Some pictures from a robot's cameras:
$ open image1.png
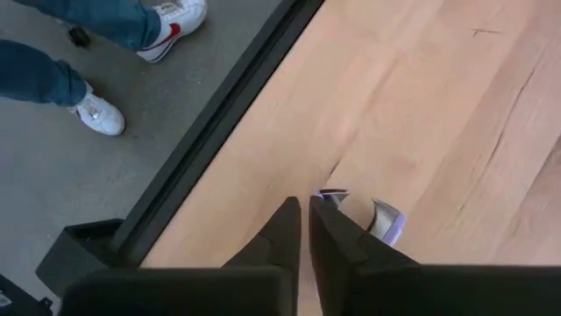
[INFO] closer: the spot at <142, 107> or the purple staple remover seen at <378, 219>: purple staple remover seen at <378, 219>
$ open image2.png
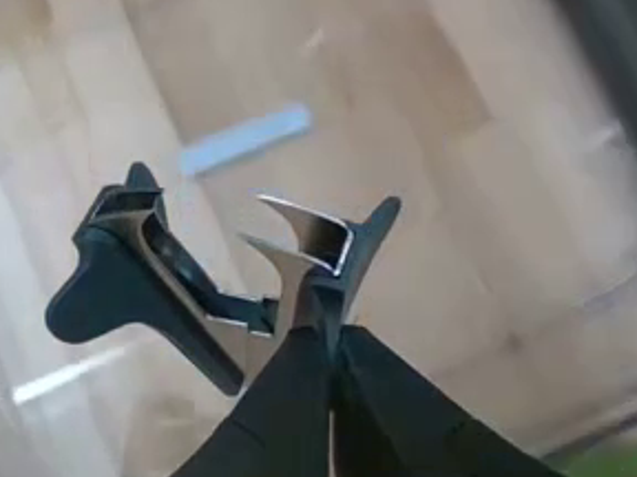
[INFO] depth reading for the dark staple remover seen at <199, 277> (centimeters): 13
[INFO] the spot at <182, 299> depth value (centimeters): 13
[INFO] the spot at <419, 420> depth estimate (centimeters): 8
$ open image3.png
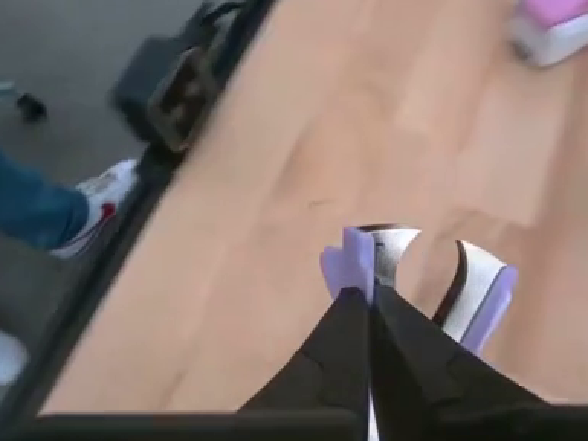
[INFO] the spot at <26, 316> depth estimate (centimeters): 116
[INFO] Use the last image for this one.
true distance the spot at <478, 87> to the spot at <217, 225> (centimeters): 18
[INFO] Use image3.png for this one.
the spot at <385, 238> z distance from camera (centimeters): 12
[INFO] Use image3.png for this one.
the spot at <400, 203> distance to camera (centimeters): 27
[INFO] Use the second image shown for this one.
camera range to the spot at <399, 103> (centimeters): 23
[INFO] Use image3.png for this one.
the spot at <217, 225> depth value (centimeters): 28
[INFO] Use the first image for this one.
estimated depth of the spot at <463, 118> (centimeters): 16
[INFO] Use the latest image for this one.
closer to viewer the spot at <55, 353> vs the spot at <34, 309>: spot at <55, 353>
